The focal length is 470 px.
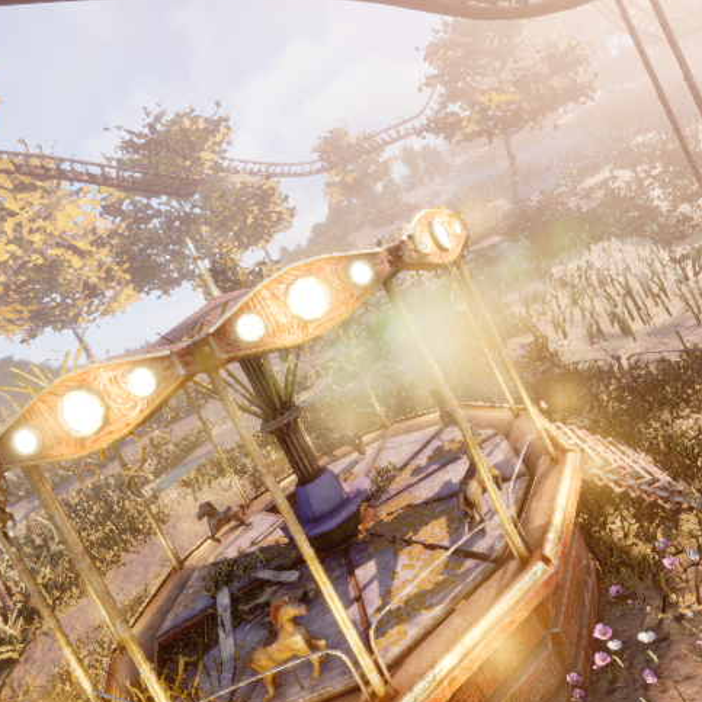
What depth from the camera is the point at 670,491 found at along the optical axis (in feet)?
21.9

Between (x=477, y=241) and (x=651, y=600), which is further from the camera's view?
(x=477, y=241)

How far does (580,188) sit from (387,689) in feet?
117

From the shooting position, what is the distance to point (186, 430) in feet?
88.1

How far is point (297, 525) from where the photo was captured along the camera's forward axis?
420 centimetres

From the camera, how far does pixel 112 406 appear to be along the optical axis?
382 centimetres

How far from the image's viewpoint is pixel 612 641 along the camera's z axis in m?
5.86

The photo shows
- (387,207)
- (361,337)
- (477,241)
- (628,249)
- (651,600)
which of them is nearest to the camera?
(651,600)

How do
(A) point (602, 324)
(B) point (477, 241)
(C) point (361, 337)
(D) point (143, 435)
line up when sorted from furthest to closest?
(B) point (477, 241), (D) point (143, 435), (C) point (361, 337), (A) point (602, 324)

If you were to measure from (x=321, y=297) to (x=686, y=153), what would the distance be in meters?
14.5

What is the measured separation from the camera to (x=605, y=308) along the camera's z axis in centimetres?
1352

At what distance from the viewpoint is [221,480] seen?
1546 centimetres

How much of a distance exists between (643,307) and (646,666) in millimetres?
10986

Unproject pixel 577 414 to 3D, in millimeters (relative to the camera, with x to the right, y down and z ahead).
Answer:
(5182, 1418, 10733)

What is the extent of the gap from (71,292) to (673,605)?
138 ft

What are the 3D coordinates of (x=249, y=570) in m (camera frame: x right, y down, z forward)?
(-1.73, 3.68, 8.24)

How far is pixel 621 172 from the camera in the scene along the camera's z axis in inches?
1249

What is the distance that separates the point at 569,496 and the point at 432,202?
5245 centimetres

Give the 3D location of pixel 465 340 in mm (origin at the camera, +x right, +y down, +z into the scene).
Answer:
(4711, -489, 19070)

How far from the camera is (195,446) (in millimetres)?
22816

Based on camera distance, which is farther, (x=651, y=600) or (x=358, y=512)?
(x=358, y=512)

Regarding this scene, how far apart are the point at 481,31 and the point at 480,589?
32835 millimetres

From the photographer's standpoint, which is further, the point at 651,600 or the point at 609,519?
the point at 609,519
